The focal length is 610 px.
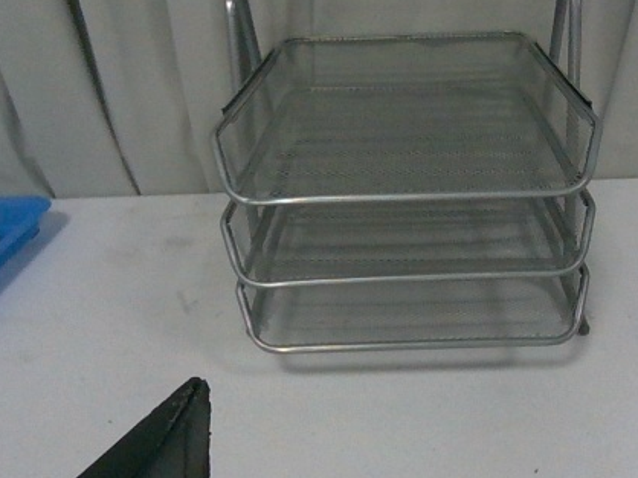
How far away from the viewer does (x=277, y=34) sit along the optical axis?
0.673 m

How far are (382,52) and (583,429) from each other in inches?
17.83

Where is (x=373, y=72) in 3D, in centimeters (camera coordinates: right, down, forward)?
(6.3, -19.0, 69.3)

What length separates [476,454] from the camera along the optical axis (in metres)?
0.402

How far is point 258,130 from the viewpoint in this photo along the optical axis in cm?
52.7

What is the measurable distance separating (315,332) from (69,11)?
0.447 meters

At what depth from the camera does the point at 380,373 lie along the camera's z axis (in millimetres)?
481

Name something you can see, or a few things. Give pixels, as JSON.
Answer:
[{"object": "rack", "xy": [408, 184]}]

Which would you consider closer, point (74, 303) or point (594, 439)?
point (594, 439)

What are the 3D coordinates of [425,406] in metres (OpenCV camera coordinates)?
(0.079, 0.125, 0.445)

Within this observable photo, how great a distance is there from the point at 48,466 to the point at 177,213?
367mm

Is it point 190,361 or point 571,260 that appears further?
point 190,361

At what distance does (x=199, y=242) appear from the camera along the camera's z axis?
69.0 cm

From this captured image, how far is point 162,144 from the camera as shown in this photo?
758mm

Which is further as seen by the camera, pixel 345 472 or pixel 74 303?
pixel 74 303

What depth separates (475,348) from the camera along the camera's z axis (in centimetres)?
49.5

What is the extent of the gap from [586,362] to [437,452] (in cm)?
15.3

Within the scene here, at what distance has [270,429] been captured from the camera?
443mm
